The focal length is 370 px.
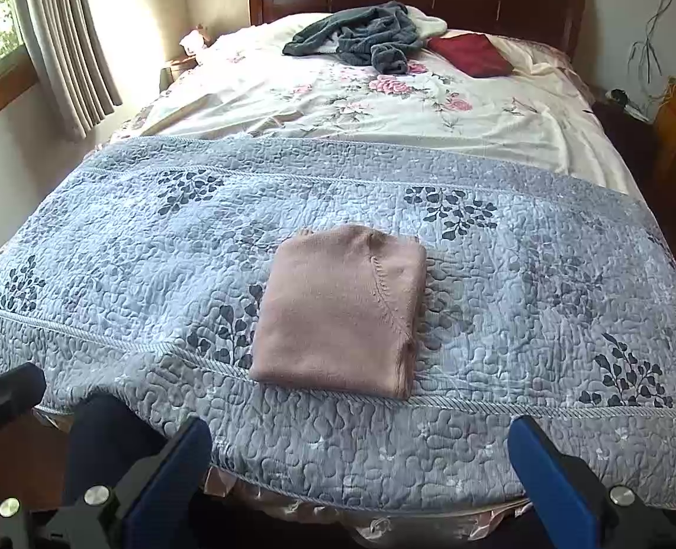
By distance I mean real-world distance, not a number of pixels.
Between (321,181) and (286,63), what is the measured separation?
0.840 meters

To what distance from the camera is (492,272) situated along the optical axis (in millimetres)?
582

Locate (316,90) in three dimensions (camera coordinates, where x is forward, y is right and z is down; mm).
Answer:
(1121, -78, -629)

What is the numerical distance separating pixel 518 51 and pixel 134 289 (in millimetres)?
1742

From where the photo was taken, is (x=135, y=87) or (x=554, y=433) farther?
(x=135, y=87)

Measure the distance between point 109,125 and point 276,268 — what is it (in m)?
1.658

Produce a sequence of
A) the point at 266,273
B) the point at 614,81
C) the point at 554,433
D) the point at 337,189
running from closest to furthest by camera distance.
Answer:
the point at 554,433
the point at 266,273
the point at 337,189
the point at 614,81

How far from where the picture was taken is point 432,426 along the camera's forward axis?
42.4cm

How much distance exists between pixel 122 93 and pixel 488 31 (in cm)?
192.7

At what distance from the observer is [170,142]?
94.1 centimetres

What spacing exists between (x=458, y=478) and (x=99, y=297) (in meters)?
0.659

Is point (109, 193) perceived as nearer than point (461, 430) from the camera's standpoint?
No

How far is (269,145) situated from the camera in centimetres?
89.7

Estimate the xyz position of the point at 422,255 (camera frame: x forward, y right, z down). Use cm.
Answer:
(55.0, 12.9, -3.0)

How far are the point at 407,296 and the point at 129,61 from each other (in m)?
1.966

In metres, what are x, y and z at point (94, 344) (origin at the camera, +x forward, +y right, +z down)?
(0.518, -0.425, 0.106)

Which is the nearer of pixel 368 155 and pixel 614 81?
pixel 368 155

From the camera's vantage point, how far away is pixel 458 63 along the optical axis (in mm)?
1273

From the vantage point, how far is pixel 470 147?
863 mm

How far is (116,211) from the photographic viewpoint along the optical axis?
74.9 centimetres

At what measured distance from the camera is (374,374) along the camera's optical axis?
45.0 cm

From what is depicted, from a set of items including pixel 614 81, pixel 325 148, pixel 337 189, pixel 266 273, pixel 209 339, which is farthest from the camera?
pixel 614 81

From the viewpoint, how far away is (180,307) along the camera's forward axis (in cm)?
55.5
